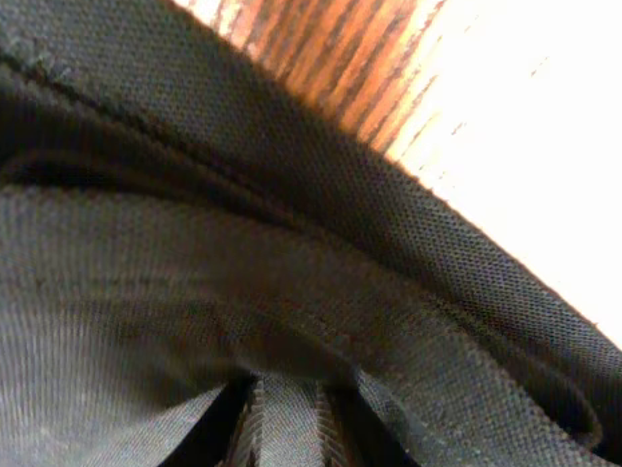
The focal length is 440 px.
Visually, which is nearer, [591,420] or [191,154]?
[191,154]

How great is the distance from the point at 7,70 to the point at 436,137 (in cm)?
6.7

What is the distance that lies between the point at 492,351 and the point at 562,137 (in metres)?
0.04

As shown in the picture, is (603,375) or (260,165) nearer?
(260,165)

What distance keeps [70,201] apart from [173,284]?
23 mm

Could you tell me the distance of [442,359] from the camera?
8.5 cm

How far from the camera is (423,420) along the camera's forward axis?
93 millimetres

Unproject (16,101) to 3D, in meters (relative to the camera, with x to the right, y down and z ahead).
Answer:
(-0.047, -0.021, 0.067)

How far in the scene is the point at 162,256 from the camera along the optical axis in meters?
0.08

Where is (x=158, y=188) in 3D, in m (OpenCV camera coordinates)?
(-0.026, -0.008, 0.073)

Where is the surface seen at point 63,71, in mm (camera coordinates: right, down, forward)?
(-38, -25, 65)

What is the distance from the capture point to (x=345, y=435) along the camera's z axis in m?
0.07

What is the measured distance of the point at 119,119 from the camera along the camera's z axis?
6.8 cm

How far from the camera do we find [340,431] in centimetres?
6.7

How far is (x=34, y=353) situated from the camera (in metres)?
0.09

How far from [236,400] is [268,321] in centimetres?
1.7

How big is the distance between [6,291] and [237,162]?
5.0 cm

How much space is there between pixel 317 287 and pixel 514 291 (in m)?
0.04

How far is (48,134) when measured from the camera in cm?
6.9

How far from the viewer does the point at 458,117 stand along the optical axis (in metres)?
0.06

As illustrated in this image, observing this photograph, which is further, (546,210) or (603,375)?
(603,375)
